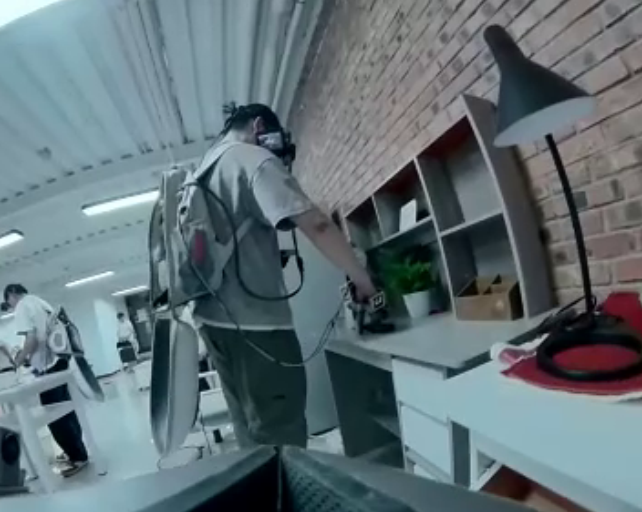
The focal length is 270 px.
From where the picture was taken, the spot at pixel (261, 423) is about 0.696 m away.
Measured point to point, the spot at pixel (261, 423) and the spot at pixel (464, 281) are 0.780 m apart.
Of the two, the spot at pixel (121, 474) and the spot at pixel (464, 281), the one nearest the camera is the spot at pixel (464, 281).
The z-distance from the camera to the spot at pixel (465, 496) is 0.057 m.
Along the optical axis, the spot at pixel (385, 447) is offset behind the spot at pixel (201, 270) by 0.535 m.
